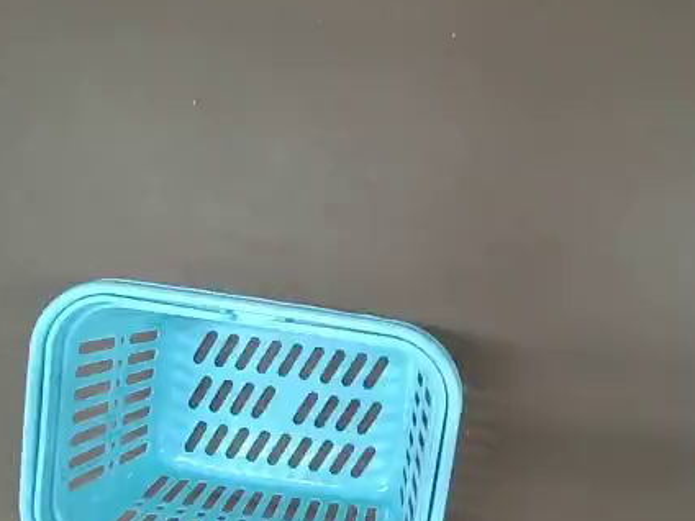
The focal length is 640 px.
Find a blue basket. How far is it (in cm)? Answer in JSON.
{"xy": [281, 436], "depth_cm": 65.2}
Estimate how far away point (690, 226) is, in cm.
61.9
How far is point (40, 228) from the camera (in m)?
0.635
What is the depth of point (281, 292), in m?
0.637
